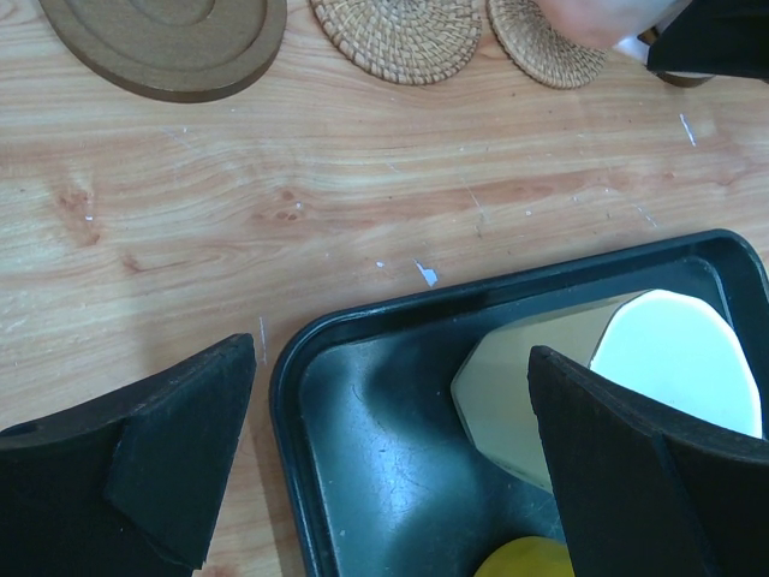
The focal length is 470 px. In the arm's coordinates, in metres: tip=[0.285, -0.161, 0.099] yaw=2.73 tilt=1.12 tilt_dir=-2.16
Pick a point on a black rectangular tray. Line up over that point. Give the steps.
Black rectangular tray: pixel (397, 498)
Spot straight below the gripper: (329, 364)
Offset right in the picture ≈ 0.038 m
Offset up in the picture ≈ -0.064 m
Picture right, in the arm's axes = (cos(yaw), sin(yaw)) = (cos(2.73), sin(2.73)) = (-0.916, 0.400)
Picture up, in the arm's axes = (-sin(yaw), cos(yaw)) = (-0.400, -0.916)
Move = offset right · picture right + offset up · picture up = 0.038 · (-0.916, 0.400) + (-0.064) · (-0.400, -0.916) = (-0.009, 0.074) m
New position = tip + move = (0.285, -0.161) + (-0.009, 0.074) = (0.276, -0.087) m
Distance to move = √((-0.009)² + 0.074²) = 0.075 m
Lined up to begin with (within 0.02 m)? 0.075 ≥ 0.02, so no
